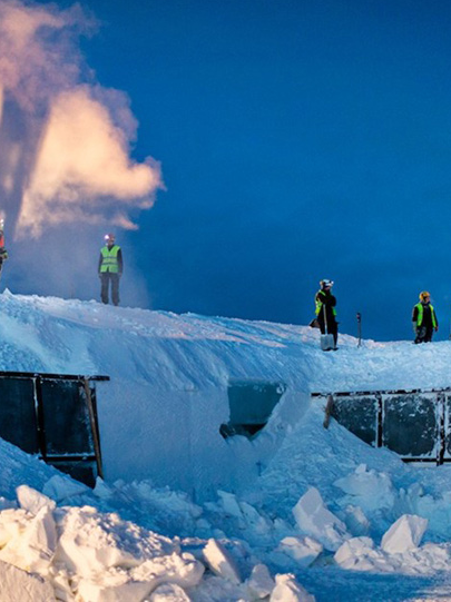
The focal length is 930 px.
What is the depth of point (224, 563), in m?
7.109
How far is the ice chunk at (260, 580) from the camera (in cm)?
696.1
